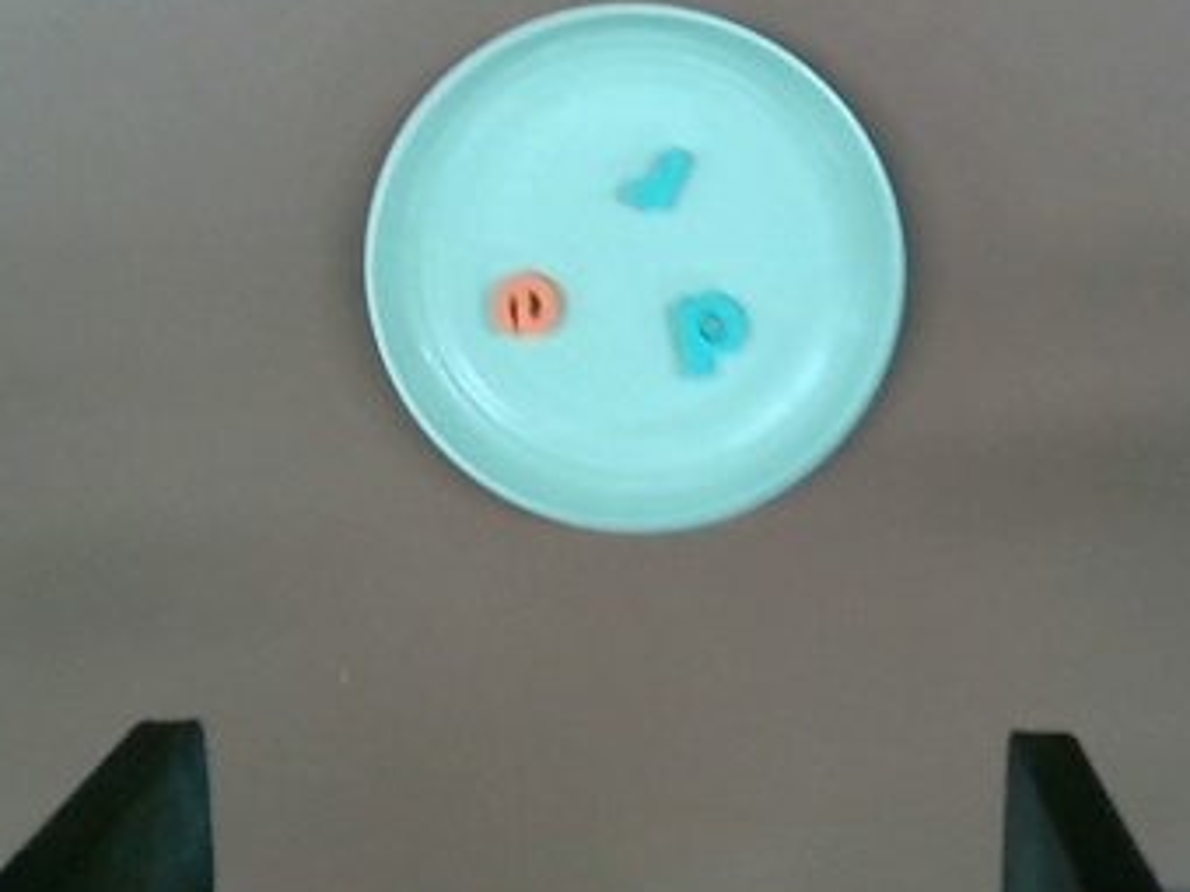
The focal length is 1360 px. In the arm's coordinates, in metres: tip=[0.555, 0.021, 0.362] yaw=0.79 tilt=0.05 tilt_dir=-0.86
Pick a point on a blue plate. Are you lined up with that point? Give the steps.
Blue plate: at (635, 229)
Going straight down, the gripper lands at: (674, 268)
Gap right in the image ≈ -0.015 m
Gap up in the image ≈ 0.015 m
Image right, in the arm's axes = (cos(yaw), sin(yaw)) = (cos(0.79), sin(0.79)) = (0.704, 0.710)
Image up, in the arm's axes = (-sin(yaw), cos(yaw)) = (-0.710, 0.704)
Move = gap right × image right + gap up × image up = -0.015 × (0.704, 0.710) + 0.015 × (-0.710, 0.704) = (-0.021, 0.000) m
Target = tip + move = (0.555, 0.021) + (-0.021, 0.000) = (0.534, 0.021) m
Distance to move = √((-0.021)² + 0.000²) = 0.021 m
Lined up (within 0.02 m)? 0.021 ≥ 0.02, so no
